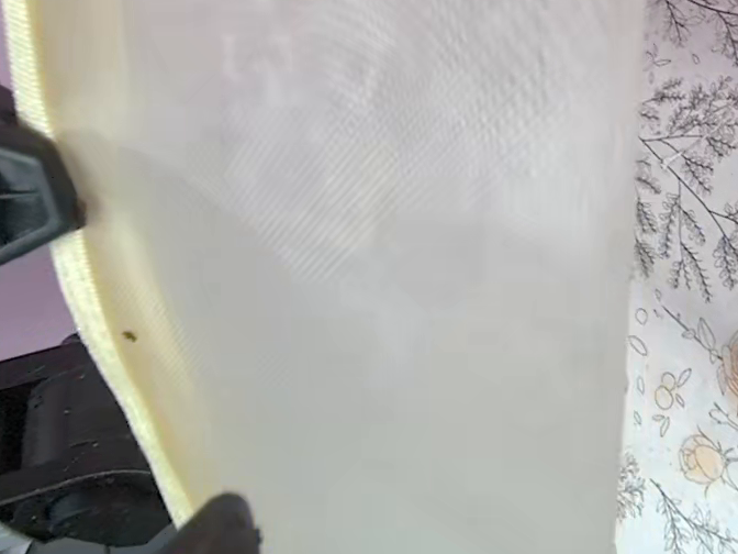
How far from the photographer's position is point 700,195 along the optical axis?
0.289m

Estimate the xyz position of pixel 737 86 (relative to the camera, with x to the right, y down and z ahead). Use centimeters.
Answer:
(15.4, -7.3, 27.9)

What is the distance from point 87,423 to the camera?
1.298 feet

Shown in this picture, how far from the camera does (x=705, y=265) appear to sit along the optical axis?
28.3 cm

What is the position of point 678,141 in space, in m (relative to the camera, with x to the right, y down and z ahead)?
(0.135, -0.054, 0.300)

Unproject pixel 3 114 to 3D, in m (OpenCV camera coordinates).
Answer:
(-0.057, -0.026, 0.137)

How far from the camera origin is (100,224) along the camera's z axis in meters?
0.140

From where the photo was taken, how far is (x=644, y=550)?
0.295 meters

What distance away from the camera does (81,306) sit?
0.498 ft

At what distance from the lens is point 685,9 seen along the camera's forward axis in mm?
303

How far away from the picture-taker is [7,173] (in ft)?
0.443

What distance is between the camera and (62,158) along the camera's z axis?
13.4cm
